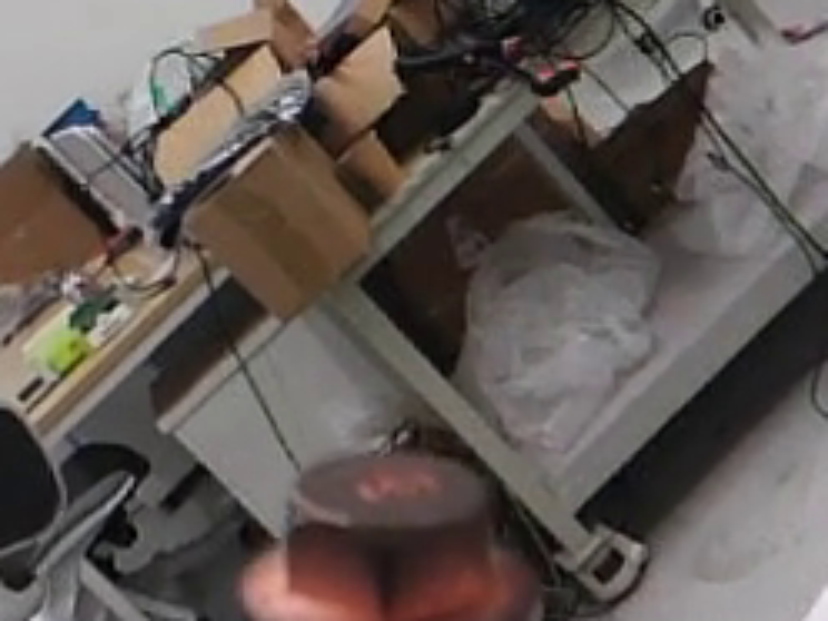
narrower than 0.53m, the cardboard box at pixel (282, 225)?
yes

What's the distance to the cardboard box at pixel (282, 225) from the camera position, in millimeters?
2411mm

